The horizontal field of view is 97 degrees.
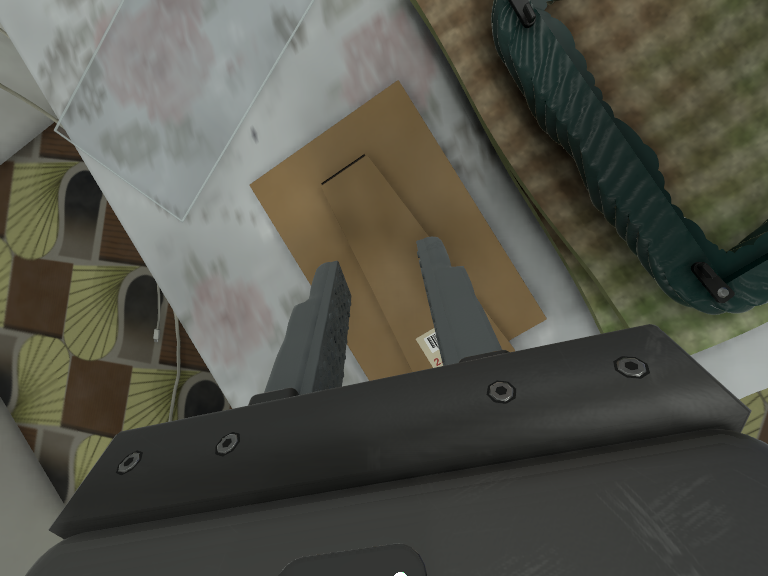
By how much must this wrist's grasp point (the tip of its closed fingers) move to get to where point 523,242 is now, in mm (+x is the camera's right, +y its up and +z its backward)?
(77, 16, -33)

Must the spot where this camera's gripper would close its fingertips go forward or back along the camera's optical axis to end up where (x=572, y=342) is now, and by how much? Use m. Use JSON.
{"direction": "back", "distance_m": 0.090}

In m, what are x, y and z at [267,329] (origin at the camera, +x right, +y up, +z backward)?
(-0.070, -0.025, -0.207)

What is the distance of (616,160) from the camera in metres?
0.150

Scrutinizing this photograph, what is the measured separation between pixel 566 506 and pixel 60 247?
0.939 m

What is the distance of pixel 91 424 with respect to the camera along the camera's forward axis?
70.3cm

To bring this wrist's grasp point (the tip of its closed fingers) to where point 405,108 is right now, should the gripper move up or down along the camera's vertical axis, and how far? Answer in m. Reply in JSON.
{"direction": "up", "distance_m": 0.089}

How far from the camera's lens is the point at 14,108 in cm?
61.1

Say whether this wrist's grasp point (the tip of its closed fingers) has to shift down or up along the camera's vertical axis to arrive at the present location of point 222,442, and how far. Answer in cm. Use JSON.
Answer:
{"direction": "down", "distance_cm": 3.7}

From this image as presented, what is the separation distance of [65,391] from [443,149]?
90.9cm

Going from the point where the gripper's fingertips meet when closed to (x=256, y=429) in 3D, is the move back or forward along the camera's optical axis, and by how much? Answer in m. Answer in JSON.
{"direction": "back", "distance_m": 0.088}

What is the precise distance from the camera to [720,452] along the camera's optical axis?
0.042 metres

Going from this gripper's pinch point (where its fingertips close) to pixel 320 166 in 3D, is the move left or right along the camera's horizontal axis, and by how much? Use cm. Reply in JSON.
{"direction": "left", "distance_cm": 3.5}

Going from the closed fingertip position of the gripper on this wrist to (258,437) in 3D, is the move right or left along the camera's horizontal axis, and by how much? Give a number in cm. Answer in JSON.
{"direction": "left", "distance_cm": 2.2}

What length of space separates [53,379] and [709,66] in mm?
1041

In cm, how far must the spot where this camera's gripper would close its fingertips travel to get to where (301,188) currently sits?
7.9

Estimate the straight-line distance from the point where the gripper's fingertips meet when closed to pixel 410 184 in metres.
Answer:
0.062

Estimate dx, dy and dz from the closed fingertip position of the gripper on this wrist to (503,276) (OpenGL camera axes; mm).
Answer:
(65, -2, -32)

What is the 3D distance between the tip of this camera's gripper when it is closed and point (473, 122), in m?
0.101

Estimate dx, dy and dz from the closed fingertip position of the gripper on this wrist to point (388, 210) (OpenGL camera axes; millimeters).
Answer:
(3, 34, -35)
